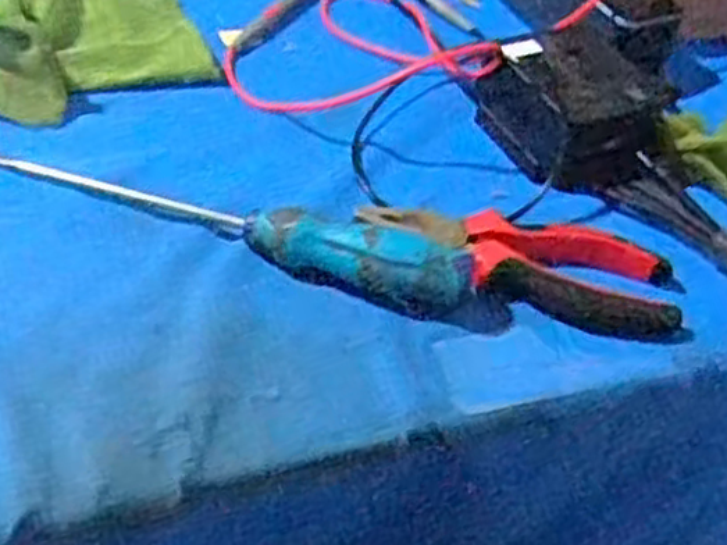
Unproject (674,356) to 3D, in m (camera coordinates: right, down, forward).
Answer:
(0.149, 0.040, 0.495)

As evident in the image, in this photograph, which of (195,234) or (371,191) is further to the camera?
(371,191)

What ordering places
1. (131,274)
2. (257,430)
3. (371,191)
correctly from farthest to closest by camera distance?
(371,191)
(131,274)
(257,430)

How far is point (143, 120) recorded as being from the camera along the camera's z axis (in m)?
0.544

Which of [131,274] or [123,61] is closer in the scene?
[131,274]

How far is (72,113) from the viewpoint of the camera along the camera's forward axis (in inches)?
21.16

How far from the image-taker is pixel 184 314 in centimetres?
45.2

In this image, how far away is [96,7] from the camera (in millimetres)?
602

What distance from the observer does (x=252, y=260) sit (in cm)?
48.0

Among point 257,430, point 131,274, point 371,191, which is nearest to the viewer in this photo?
point 257,430

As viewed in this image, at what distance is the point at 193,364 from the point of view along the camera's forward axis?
43.3 cm

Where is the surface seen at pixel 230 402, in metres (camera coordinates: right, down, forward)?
(-0.055, 0.054, 0.424)

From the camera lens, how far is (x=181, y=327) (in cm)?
44.7

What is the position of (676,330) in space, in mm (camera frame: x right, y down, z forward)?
(151, 28, 498)

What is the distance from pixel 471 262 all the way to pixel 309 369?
0.306ft

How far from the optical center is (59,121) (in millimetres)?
532

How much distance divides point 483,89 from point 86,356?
0.277 metres

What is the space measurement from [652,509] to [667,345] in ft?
0.428

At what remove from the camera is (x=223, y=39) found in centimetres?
61.2

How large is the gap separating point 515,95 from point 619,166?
6.9 cm

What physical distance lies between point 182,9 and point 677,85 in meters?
0.301

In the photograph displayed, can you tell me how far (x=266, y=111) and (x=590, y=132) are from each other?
177 millimetres

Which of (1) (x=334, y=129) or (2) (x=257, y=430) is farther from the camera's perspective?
(1) (x=334, y=129)
